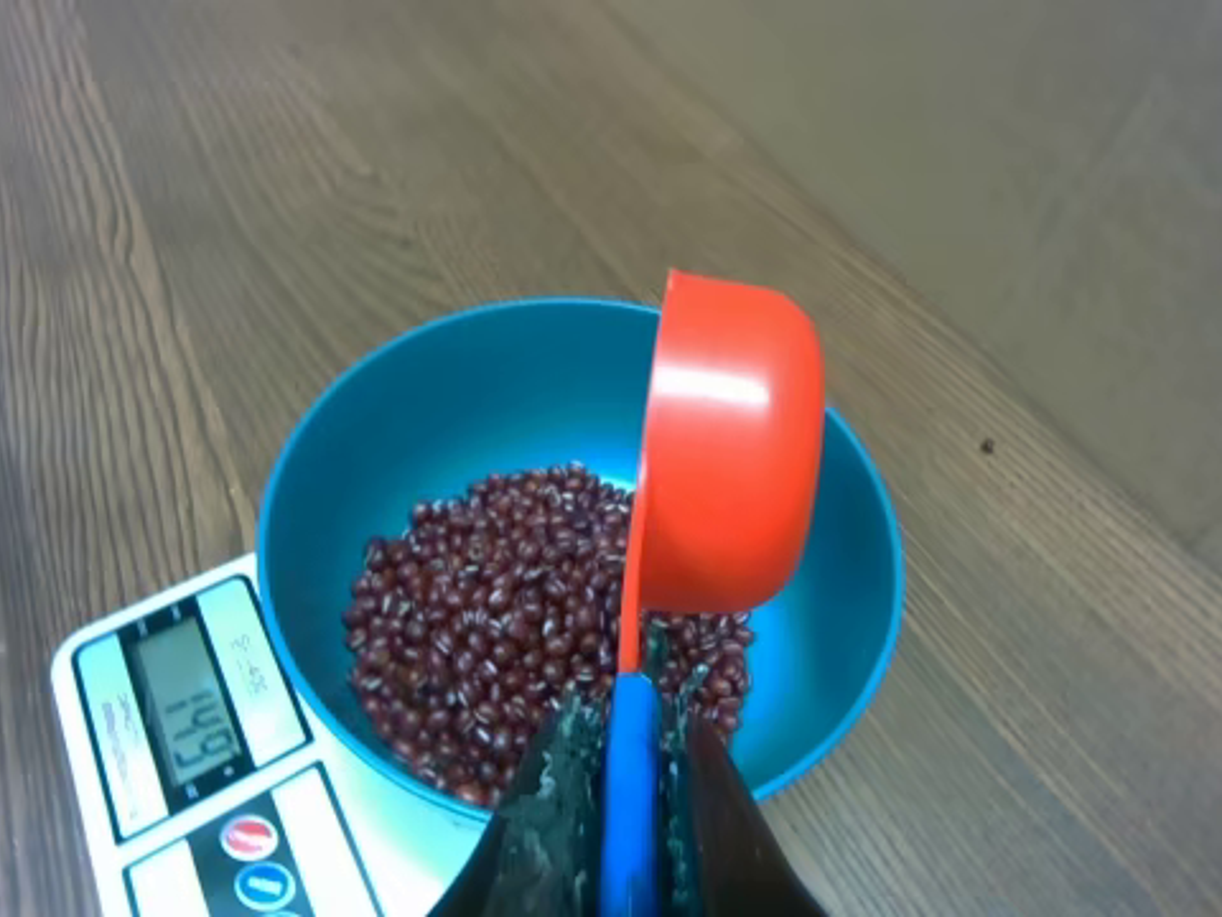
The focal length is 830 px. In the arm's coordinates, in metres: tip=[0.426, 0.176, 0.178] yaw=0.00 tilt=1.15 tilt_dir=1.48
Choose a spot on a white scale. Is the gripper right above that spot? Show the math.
White scale: pixel (245, 824)
Going straight down, the gripper lands: below the image
Offset right in the image ≈ -0.084 m
Offset up in the image ≈ 0.036 m
Image right, in the arm's axes = (cos(yaw), sin(yaw)) = (cos(0.00), sin(0.00)) = (1.000, 0.000)
Image up, in the arm's axes = (-sin(yaw), cos(yaw)) = (0.000, 1.000)
Move = offset right × image right + offset up × image up = -0.084 × (1.000, 0.000) + 0.036 × (0.000, 1.000) = (-0.084, 0.036) m
Goal = tip + move = (0.426, 0.176) + (-0.084, 0.036) = (0.342, 0.212) m
Length of the move = √((-0.084)² + 0.036²) = 0.091 m
Lined up (within 0.02 m)? 0.091 ≥ 0.02, so no
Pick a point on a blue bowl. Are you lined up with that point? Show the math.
Blue bowl: pixel (500, 390)
Going straight down, the gripper lands: below the image
Offset right in the image ≈ -0.032 m
Offset up in the image ≈ 0.165 m
Image right, in the arm's axes = (cos(yaw), sin(yaw)) = (cos(0.00), sin(0.00)) = (1.000, 0.000)
Image up, in the arm's axes = (-sin(yaw), cos(yaw)) = (0.000, 1.000)
Move = offset right × image right + offset up × image up = -0.032 × (1.000, 0.000) + 0.165 × (0.000, 1.000) = (-0.032, 0.165) m
Goal = tip + move = (0.426, 0.176) + (-0.032, 0.165) = (0.394, 0.341) m
Length of the move = √((-0.032)² + 0.165²) = 0.168 m
Lined up (within 0.02 m)? 0.168 ≥ 0.02, so no
